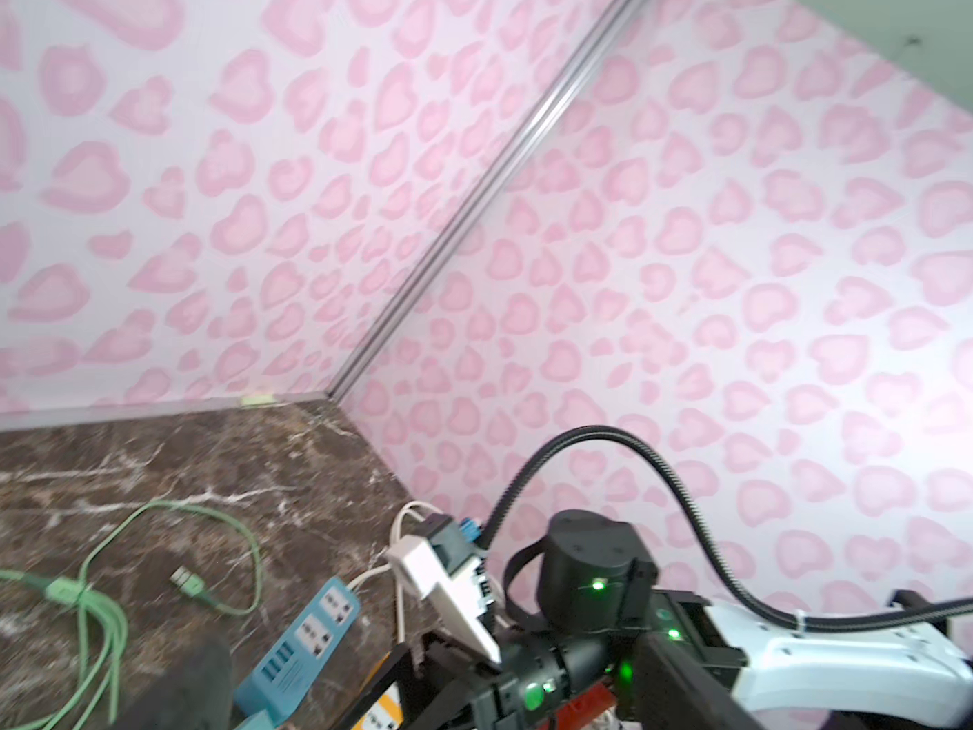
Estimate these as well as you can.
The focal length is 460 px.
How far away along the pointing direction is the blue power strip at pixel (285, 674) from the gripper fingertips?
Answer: Roughly 8.1 inches.
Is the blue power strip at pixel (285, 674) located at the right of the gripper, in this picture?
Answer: no
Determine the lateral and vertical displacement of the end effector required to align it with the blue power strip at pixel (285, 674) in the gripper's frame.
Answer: Left by 5.3 inches and down by 12.3 inches.
